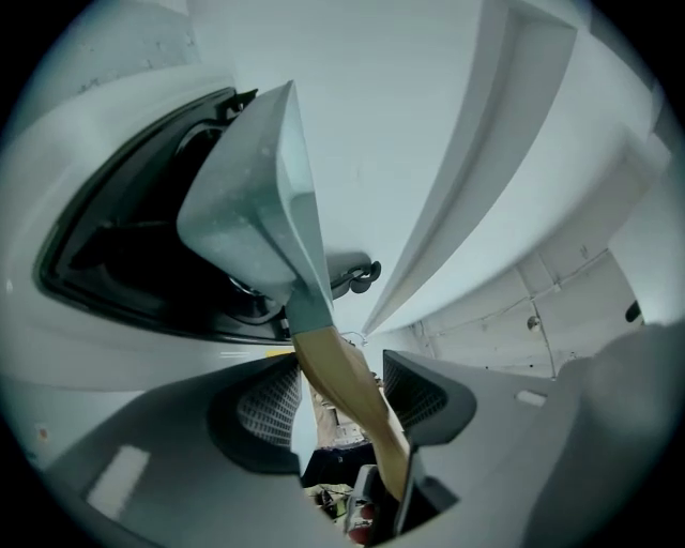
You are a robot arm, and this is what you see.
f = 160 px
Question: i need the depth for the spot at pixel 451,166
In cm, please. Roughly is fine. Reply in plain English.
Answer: 43 cm.

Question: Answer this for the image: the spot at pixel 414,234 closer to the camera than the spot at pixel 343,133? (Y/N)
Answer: N

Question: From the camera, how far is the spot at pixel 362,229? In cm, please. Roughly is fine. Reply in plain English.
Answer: 65 cm or so.

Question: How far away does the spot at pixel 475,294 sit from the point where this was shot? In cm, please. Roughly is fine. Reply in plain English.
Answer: Its depth is about 221 cm.

